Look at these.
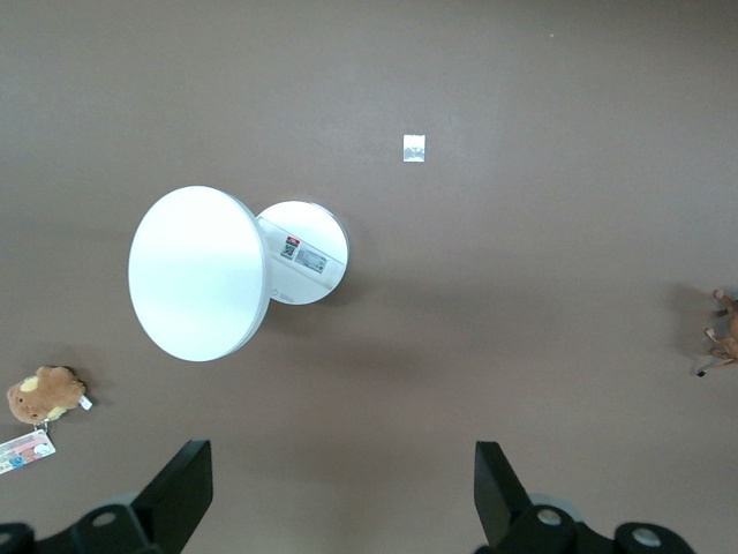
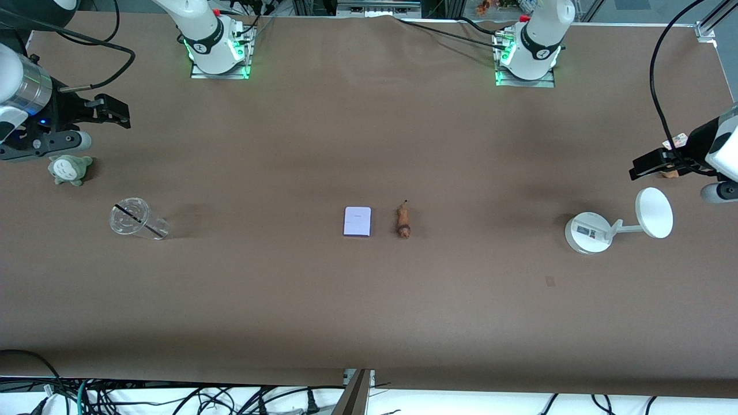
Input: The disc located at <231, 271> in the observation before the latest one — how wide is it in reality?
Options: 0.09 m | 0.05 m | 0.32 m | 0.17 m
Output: 0.09 m
